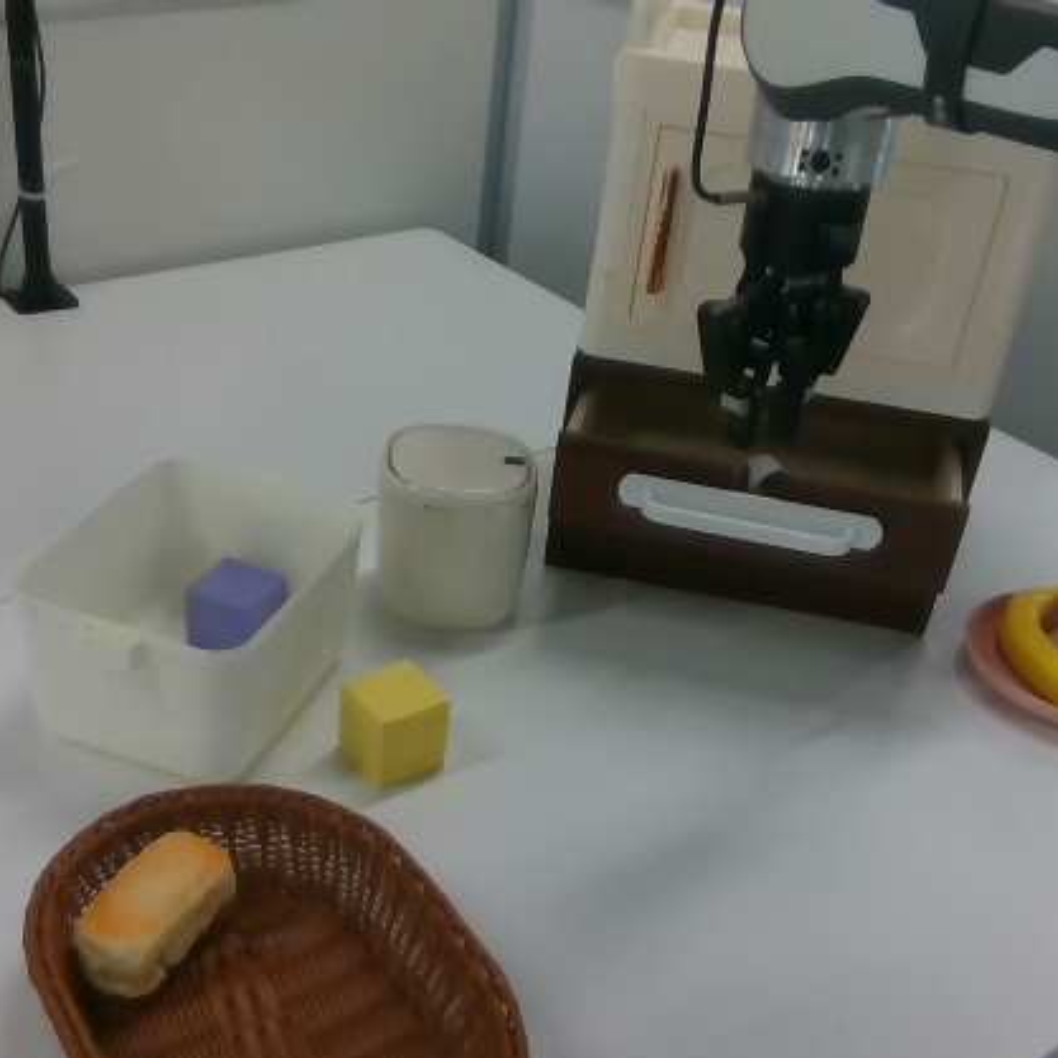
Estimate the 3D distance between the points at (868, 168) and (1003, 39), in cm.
22.6
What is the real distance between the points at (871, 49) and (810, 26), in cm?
3.6
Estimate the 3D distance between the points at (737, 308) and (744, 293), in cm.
1.3
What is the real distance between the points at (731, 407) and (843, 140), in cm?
18.5
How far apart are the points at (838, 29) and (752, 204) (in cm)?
20.3
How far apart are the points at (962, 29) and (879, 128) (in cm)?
20.2
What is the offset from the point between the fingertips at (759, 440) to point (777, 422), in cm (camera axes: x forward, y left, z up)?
1.0, -1.4, 1.3
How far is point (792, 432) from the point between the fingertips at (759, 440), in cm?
2.3
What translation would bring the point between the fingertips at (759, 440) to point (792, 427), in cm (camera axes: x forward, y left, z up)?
0.0, -2.2, 0.9
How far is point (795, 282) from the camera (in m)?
0.982
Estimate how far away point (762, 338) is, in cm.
99.3
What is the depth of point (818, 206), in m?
0.935
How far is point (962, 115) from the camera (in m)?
0.725
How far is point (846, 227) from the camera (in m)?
0.947
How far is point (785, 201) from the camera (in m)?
0.939
